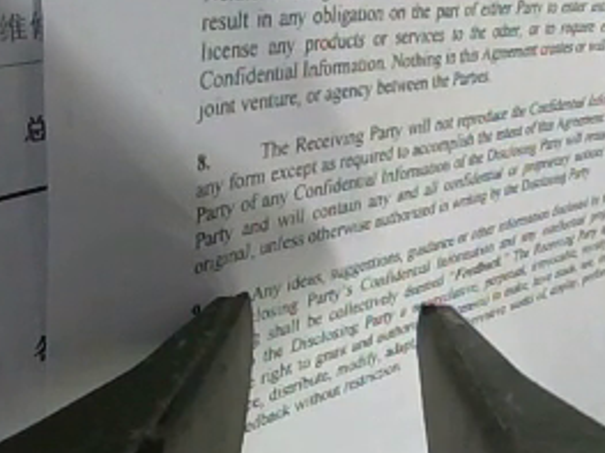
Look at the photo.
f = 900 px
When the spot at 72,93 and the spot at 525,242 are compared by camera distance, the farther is the spot at 525,242.
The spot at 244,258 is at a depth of 15.0 centimetres.
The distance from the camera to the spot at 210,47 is 13.1 centimetres.
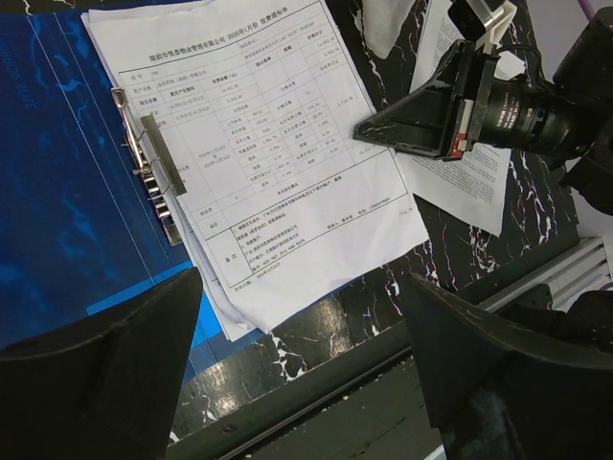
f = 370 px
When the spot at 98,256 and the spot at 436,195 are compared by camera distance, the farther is the spot at 436,195.
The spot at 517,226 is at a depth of 56.4 centimetres.
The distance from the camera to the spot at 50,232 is 27.9 centimetres.
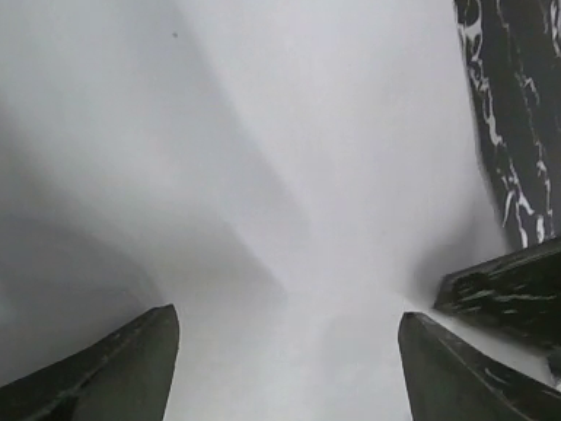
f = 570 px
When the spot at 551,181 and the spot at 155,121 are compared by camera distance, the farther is the spot at 551,181.
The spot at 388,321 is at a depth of 23.7 centimetres.
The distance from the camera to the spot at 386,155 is 22.5 centimetres.
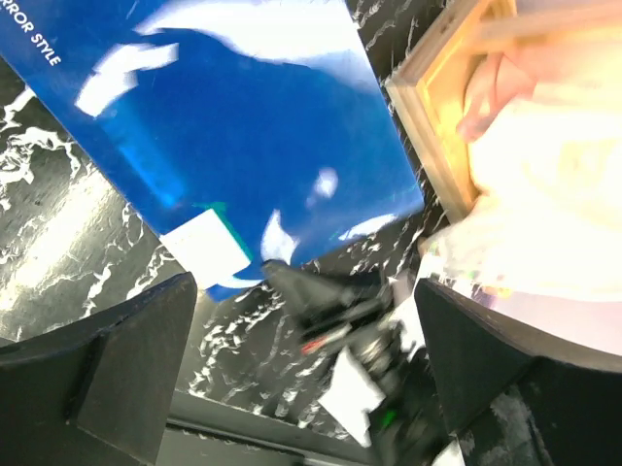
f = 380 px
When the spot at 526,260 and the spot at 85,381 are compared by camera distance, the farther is the spot at 526,260.
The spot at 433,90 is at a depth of 49.4 centimetres.
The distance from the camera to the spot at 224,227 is 35.5 centimetres.
